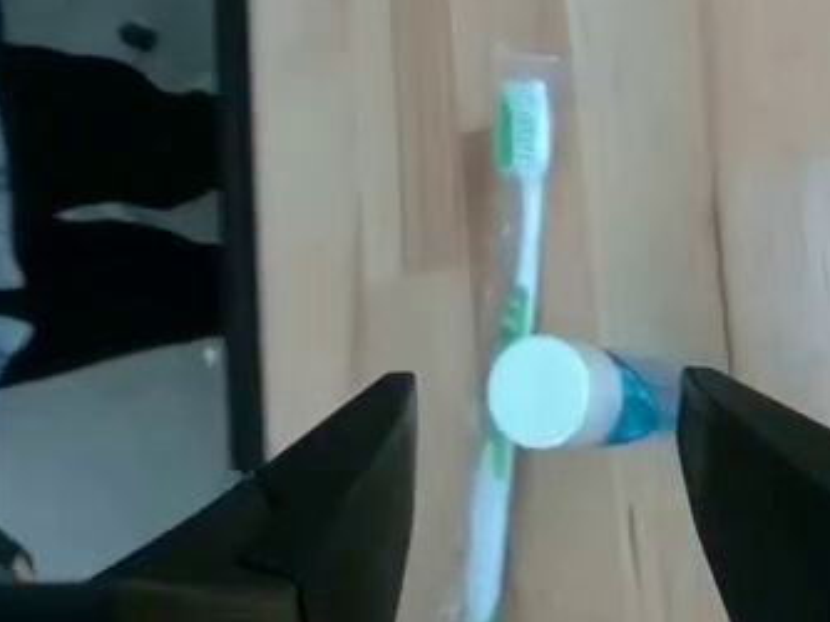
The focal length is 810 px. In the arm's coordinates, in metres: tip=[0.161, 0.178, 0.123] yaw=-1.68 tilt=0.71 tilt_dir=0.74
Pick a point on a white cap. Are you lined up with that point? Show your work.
White cap: pixel (542, 394)
Spot straight below the gripper: (791, 382)
Gap right in the image: about -0.028 m
Gap up in the image: about 0.000 m
Image right, in the arm's axes = (cos(yaw), sin(yaw)) = (cos(-1.68), sin(-1.68)) = (-0.109, -0.994)
Image up, in the arm's axes = (-sin(yaw), cos(yaw)) = (0.994, -0.109)
Move = gap right * image right + gap up * image up = -0.028 * (-0.109, -0.994) + 0.000 * (0.994, -0.109) = (0.003, 0.028) m
Target = tip + move = (0.161, 0.178) + (0.003, 0.028) = (0.164, 0.206) m
Distance to move = sqrt(0.003^2 + 0.028^2) = 0.028 m
Lined up (within 0.02 m)? 0.028 >= 0.02, so no
